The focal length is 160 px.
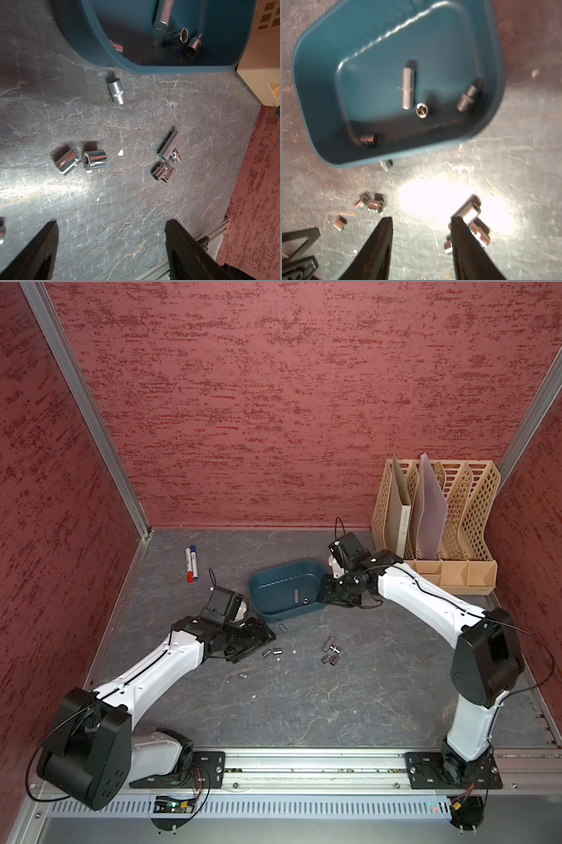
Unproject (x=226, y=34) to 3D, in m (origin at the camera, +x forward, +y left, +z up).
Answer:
(0.244, -0.116, 0.138)

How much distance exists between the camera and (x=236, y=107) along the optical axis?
1.564 ft

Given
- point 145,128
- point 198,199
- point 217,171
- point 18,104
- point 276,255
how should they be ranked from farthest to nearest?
1. point 276,255
2. point 217,171
3. point 198,199
4. point 145,128
5. point 18,104

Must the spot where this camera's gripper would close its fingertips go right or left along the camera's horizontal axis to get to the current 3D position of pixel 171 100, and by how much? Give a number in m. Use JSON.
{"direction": "right", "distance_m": 0.064}

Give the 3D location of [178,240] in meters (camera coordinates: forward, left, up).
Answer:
(0.083, -0.018, -0.047)

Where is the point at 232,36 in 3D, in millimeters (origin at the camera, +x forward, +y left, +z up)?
(240, -121, 132)

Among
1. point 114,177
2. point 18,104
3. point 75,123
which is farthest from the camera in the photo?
point 114,177

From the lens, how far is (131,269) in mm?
298

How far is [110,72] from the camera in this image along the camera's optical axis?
0.169 m

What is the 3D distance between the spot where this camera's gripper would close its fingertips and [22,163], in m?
0.097

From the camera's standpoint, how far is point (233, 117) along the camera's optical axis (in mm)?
478

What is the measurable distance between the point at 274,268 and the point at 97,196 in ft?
2.503

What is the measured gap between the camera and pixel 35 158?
131 mm

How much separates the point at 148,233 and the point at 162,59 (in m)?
0.283

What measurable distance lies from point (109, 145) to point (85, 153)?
0.127 ft

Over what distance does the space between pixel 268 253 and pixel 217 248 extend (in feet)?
0.512

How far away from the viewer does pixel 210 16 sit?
9.85 inches

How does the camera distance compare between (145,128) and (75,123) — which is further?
(145,128)

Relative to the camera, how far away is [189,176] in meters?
0.378

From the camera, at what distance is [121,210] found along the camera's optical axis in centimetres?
23.6

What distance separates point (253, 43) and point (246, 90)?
5.41 inches

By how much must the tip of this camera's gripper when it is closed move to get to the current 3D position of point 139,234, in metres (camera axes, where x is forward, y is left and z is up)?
(0.193, -0.013, -0.109)

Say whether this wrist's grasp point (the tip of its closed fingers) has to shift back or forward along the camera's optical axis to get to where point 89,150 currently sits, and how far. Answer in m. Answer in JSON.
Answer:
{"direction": "forward", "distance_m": 0.078}

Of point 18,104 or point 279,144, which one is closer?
point 18,104

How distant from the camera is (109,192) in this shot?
210 millimetres

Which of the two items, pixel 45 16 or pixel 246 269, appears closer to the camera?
pixel 45 16

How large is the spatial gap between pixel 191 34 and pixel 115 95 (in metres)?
0.166
